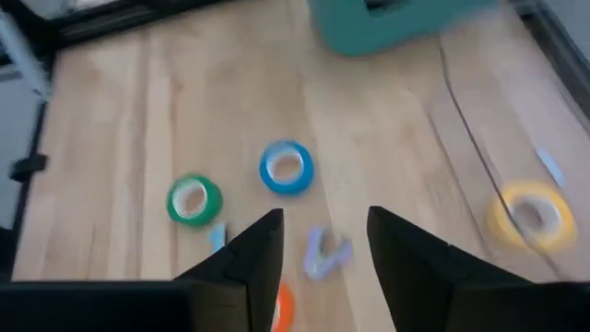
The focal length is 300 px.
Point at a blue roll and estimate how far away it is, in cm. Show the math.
Pixel: (291, 185)
Edges: (286, 140), (286, 195)
Apparent span = 195 - 140 = 55 px
Physical span ~ 6.6 cm
Depth = focal length * physical span / apparent span = 300 * 6.6 / 55 = 36.0 cm
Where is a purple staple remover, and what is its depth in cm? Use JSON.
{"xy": [320, 263], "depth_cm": 30.8}
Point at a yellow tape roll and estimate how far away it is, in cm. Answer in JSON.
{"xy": [556, 234], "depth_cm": 26.9}
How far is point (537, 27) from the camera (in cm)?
37.3
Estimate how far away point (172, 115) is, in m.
0.438
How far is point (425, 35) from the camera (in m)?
0.411
